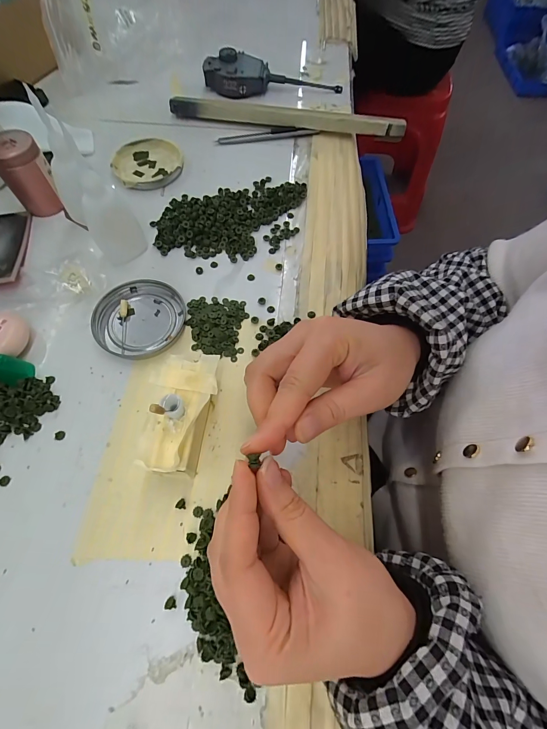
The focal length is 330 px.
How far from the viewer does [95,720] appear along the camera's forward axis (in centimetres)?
18.9

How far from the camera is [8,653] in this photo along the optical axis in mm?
200

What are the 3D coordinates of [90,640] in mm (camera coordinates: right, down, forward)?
(-112, 169, 203)

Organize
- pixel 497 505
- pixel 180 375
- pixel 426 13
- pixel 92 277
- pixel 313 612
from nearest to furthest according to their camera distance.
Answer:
pixel 313 612
pixel 497 505
pixel 180 375
pixel 92 277
pixel 426 13

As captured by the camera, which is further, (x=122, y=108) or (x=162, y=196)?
(x=122, y=108)

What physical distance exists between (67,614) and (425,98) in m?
1.47

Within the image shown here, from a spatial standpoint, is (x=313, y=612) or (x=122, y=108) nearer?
(x=313, y=612)

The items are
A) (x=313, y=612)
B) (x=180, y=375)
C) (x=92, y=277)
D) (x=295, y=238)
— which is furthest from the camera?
(x=295, y=238)

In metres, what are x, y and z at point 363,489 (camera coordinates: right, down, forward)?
(0.066, 0.092, 0.244)

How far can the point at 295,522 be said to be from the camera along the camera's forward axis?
15.8 cm

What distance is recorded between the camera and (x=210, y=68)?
1.463ft

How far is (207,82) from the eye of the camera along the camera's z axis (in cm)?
45.9

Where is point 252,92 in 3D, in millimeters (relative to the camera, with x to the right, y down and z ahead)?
(-29, -376, 458)

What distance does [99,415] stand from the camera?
26.4 cm

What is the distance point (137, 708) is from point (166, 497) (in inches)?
4.44

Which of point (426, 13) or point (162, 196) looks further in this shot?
point (426, 13)

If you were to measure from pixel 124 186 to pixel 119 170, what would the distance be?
3.6 cm

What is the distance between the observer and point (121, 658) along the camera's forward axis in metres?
0.20

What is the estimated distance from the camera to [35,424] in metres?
0.26

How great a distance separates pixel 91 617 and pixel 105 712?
0.156ft

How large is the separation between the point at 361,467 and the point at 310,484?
41 mm

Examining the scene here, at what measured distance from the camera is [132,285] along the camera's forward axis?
1.020 ft

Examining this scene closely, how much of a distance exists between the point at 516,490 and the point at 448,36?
4.212 ft
